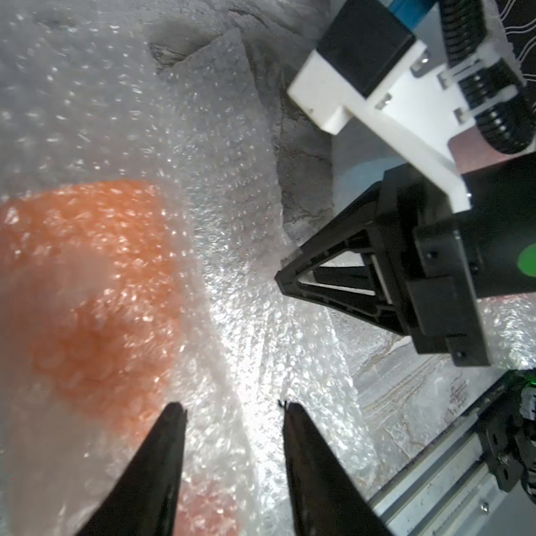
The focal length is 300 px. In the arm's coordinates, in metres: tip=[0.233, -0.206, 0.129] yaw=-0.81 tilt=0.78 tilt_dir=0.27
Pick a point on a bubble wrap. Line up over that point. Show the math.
Bubble wrap: pixel (69, 105)
Where the gripper would land: (163, 372)
Offset right in the image ≈ -0.070 m
Offset up in the image ≈ 0.163 m
Image right, in the arm's axes = (cos(yaw), sin(yaw)) = (cos(-0.81), sin(-0.81)) = (0.689, -0.724)
Image up, in the arm's axes = (-sin(yaw), cos(yaw)) = (0.724, 0.689)
Move = offset right * image right + offset up * image up = -0.070 * (0.689, -0.724) + 0.163 * (0.724, 0.689) = (0.070, 0.163) m
New position = tip + move = (0.233, -0.206) + (0.070, 0.163) = (0.303, -0.043) m
Distance to move = sqrt(0.070^2 + 0.163^2) = 0.177 m
Lined up to begin with (within 0.02 m)? 0.177 >= 0.02, so no
